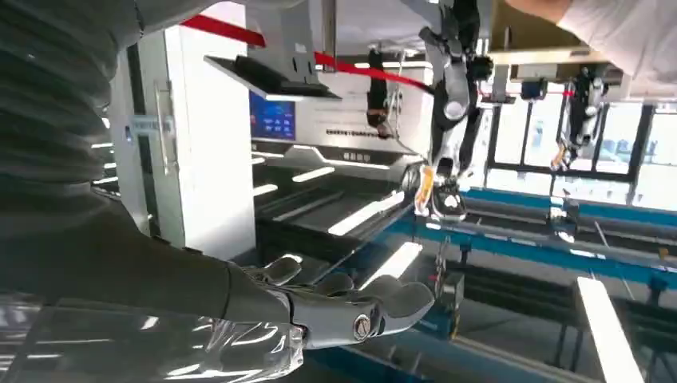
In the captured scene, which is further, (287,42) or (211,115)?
(211,115)

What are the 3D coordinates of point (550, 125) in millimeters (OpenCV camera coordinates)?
(4532, -1470, 7347)

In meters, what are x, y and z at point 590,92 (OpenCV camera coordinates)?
(2.510, -1.020, 3.414)

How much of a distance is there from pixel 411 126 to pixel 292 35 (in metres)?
6.446

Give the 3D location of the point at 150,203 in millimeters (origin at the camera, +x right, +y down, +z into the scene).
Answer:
(-1986, 102, 3627)

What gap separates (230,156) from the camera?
3.792m

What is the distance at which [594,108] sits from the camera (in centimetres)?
342.8

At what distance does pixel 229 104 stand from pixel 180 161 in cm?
87.3

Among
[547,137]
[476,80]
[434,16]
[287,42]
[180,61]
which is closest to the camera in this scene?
[287,42]

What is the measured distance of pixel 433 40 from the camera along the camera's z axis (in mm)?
1623

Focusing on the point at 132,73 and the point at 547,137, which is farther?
the point at 547,137

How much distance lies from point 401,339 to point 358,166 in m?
6.571

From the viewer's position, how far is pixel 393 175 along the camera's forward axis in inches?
323.96

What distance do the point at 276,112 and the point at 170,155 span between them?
23.252ft

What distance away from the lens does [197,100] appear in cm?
324.6

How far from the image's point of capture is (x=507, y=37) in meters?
2.135

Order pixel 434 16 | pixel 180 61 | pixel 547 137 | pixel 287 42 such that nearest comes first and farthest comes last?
pixel 287 42
pixel 180 61
pixel 434 16
pixel 547 137

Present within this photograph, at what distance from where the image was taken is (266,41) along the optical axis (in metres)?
1.233

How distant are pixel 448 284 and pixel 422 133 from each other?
5.575m

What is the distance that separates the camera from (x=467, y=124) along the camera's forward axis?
5.932ft

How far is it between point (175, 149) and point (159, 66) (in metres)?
0.728

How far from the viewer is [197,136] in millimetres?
3321

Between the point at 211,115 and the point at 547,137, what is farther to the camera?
the point at 547,137
